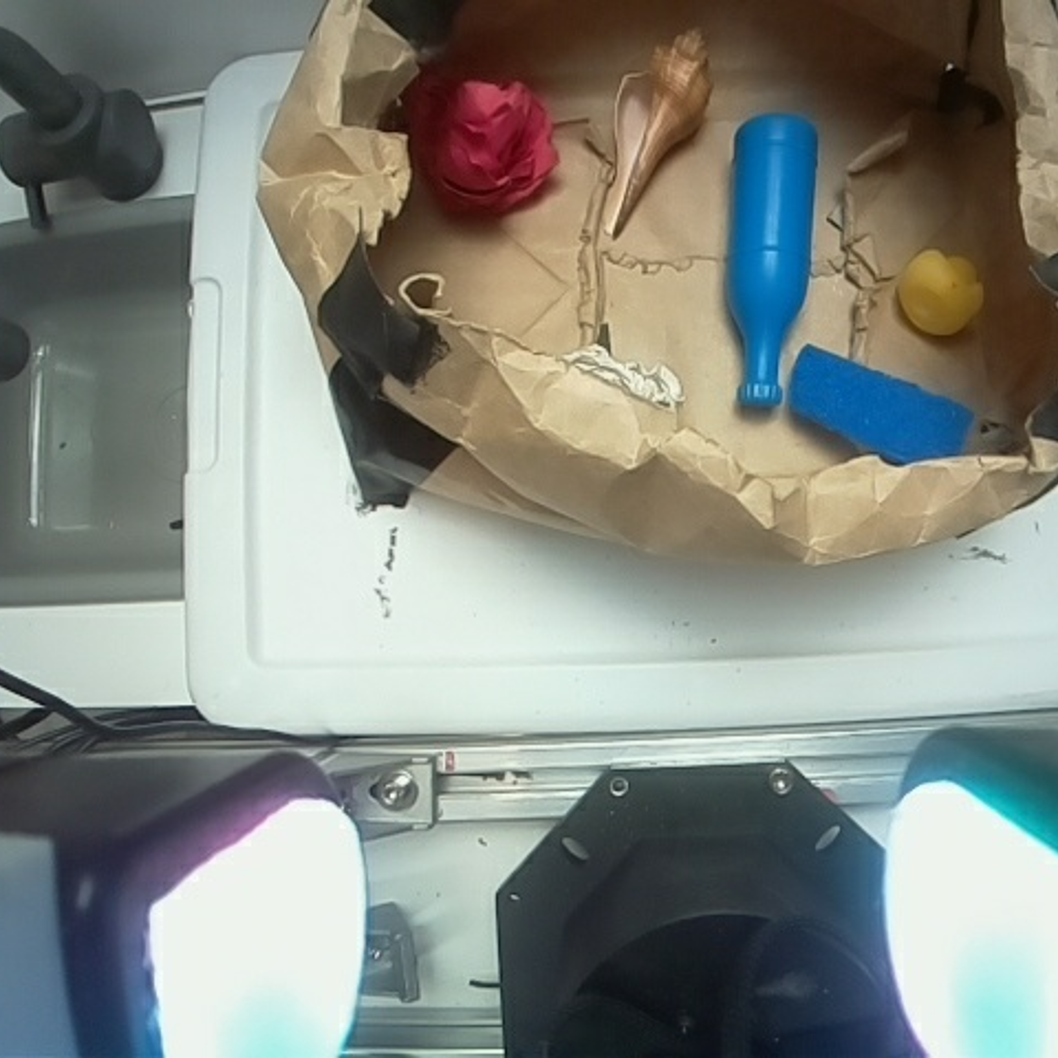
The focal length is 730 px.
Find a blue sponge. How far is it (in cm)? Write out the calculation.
Pixel: (884, 406)
Endpoints: (791, 377), (964, 449)
Size in pixels = √((964 - 791)² + (449 - 377)²) = 187 px
Real size ≈ 7.2 cm
Distance = focal length × real size / size in pixels = 730 × 7.2 / 187 = 28.1 cm
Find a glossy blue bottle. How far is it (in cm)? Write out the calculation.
Pixel: (765, 252)
Endpoints: (761, 409), (778, 116)
Size in pixels = √((778 - 761)² + (409 - 116)²) = 293 px
Real size ≈ 11.7 cm
Distance = focal length × real size / size in pixels = 730 × 11.7 / 293 = 29.2 cm
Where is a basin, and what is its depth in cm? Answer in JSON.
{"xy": [100, 419], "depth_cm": 32.9}
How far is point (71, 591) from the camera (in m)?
0.32
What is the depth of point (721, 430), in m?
0.31
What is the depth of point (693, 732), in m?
0.30
